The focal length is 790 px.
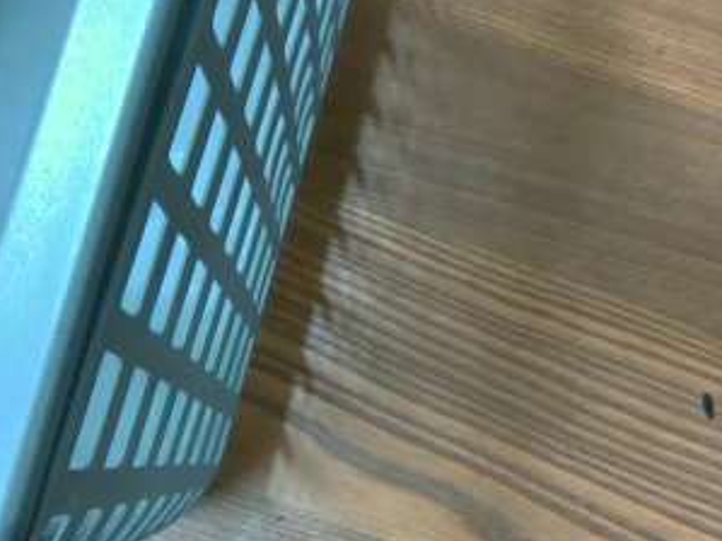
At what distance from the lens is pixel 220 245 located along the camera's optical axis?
0.829 feet

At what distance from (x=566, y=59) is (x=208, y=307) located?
0.274 meters

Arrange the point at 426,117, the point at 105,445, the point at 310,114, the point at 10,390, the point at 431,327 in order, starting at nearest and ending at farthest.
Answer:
1. the point at 10,390
2. the point at 105,445
3. the point at 310,114
4. the point at 431,327
5. the point at 426,117

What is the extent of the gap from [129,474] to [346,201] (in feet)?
0.754

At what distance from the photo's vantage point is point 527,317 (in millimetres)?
393

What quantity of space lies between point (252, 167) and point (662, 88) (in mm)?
264

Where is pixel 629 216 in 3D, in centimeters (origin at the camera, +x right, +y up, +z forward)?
(14.2, 2.9, 40.4)

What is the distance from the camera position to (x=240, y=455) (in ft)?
1.272

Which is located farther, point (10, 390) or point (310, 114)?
point (310, 114)

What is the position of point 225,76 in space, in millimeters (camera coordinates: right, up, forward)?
(-35, 51, 213)

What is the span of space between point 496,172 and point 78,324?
32.9cm

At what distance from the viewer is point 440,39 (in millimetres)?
445

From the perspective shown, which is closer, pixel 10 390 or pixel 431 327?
pixel 10 390

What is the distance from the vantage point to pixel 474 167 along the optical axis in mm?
420

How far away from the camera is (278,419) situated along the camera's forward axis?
39.1 centimetres

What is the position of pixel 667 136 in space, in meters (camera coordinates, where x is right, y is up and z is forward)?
(0.168, 0.073, 0.415)

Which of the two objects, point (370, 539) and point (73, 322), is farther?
point (370, 539)

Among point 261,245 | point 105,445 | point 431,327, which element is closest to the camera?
point 105,445

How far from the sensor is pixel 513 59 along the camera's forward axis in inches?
17.22

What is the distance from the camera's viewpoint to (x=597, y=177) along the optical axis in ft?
1.351

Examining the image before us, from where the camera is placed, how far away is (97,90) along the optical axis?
0.121 meters

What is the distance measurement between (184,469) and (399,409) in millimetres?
128

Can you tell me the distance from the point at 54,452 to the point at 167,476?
0.159m
